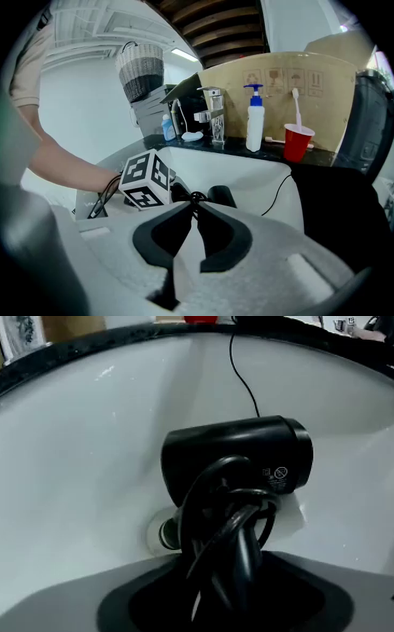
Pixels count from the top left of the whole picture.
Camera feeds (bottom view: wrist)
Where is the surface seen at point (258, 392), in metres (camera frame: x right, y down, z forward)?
(0.081, -0.112, 0.195)

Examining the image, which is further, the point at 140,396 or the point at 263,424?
the point at 140,396

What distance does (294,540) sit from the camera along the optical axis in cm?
13.1

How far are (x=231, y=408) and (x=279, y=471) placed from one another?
0.135m

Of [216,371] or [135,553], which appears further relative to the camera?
[216,371]

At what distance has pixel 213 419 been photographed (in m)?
0.218

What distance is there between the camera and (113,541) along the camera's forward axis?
0.142 m

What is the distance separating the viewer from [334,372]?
14.0 centimetres

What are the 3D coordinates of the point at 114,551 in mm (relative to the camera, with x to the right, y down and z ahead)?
(-79, 72, 140)

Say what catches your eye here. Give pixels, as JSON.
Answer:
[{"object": "hair dryer", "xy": [239, 456]}]

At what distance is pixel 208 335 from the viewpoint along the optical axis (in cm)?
19.0

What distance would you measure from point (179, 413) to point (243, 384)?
98 millimetres

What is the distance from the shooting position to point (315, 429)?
167 millimetres

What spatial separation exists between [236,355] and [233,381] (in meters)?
0.037

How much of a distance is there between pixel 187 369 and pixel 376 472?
0.273m

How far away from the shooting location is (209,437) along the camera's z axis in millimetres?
113

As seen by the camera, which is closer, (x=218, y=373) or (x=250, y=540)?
(x=250, y=540)

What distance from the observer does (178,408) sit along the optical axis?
0.636 feet
